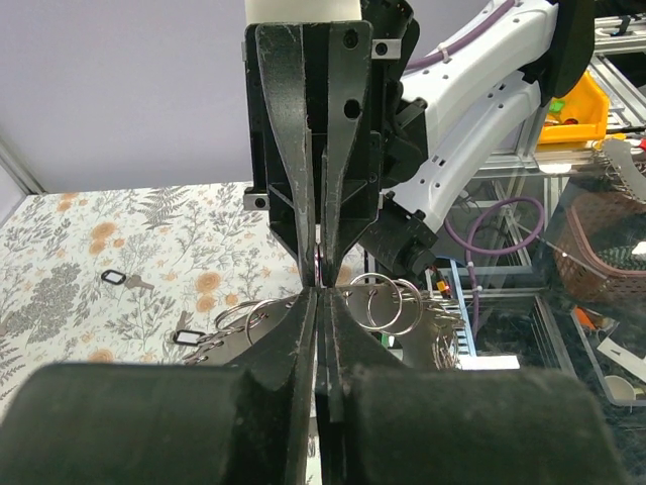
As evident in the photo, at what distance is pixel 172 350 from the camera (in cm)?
53.7

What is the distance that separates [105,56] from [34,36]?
10.8cm

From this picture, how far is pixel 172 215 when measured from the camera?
0.729 metres

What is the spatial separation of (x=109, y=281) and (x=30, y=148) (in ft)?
1.294

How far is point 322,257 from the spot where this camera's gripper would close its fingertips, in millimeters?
15

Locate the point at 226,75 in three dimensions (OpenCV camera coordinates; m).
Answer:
(-0.171, -0.298, 0.676)

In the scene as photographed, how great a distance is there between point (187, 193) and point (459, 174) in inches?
20.96

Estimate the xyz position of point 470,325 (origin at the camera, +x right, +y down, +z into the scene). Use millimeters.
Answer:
(192, 103, 515)

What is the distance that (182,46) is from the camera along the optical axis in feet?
2.108

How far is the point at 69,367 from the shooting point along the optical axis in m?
0.034

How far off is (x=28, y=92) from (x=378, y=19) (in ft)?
2.449

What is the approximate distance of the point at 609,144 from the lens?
70.4cm

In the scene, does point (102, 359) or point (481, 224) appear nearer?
point (102, 359)

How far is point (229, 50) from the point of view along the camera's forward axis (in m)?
0.645

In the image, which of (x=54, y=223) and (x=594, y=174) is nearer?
(x=594, y=174)

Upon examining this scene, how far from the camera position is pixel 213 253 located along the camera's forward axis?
652 millimetres

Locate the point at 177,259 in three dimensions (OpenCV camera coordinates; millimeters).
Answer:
(-247, 19, 652)

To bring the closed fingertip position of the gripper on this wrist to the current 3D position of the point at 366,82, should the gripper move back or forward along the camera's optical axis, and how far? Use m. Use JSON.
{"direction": "forward", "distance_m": 0.029}

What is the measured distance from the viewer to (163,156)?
2.625 feet

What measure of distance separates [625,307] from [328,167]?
0.531 m

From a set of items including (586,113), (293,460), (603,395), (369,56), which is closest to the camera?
(293,460)

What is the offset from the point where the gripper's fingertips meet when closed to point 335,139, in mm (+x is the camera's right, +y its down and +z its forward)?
(8, -65, 22)

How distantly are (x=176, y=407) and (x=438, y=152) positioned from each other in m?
0.460

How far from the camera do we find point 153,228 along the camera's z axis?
0.710m

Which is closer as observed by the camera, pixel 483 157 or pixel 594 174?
pixel 483 157

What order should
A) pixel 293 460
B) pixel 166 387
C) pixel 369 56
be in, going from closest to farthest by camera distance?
pixel 166 387, pixel 293 460, pixel 369 56

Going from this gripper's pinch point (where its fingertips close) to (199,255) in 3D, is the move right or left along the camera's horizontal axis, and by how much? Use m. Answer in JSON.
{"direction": "left", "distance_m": 0.206}
